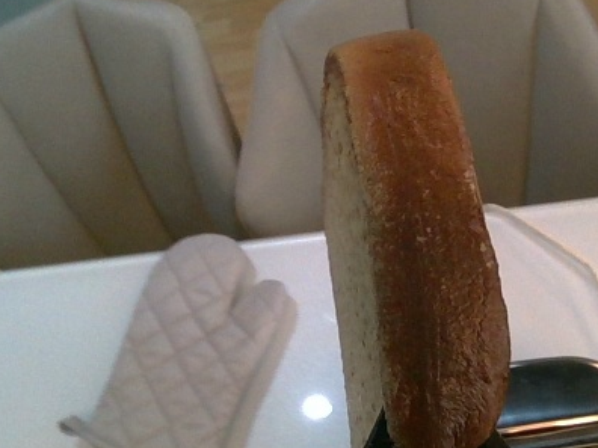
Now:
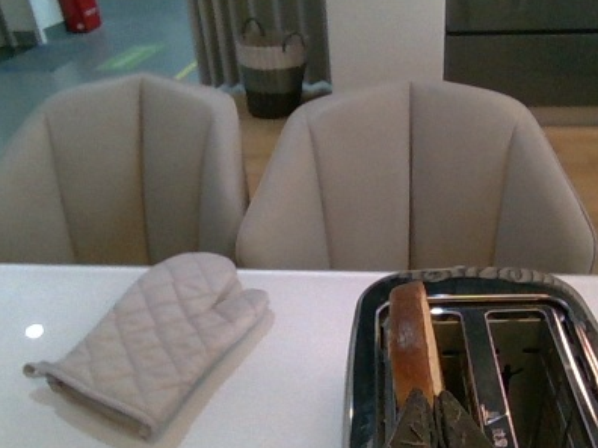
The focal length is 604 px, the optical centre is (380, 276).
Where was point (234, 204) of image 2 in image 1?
[223, 152]
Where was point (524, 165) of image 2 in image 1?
[557, 43]
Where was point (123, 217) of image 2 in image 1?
[110, 168]
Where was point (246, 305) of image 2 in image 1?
[263, 309]
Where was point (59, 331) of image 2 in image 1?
[83, 363]
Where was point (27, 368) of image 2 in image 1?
[62, 426]
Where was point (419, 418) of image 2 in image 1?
on the gripper
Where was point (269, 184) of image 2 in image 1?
[257, 126]
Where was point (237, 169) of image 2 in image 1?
[217, 107]
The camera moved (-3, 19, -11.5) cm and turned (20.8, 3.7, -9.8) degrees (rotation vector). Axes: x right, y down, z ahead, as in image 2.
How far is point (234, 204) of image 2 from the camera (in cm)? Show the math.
Same point in image 1: (223, 152)
Lens distortion: small
Without the rotation = (223, 152) rotated by (-20.8, -3.7, 9.8) degrees = (188, 344)
Disparity in y = 344 - 204 = 140 px
Pixels from centre = 344 - 276 = 68 px
Depth = (focal length × move down - pixels from centre × move ahead) / disparity = (604 × 19 - 68 × (-11.5)) / 140 = (11476 - (-782)) / 140 = 12258 / 140 = 87.6 cm
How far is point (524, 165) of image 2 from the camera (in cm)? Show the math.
Same point in image 1: (557, 43)
Lens distortion: small
Without the rotation = (557, 43) rotated by (-20.8, -3.7, 9.8) degrees = (522, 301)
Disparity in y = 301 - 165 = 136 px
Pixels from centre = 301 - 276 = 25 px
Depth = (focal length × move down - pixels from centre × move ahead) / disparity = (604 × 19 - 25 × (-11.5)) / 136 = (11476 - (-287.5)) / 136 = 11763.5 / 136 = 86.5 cm
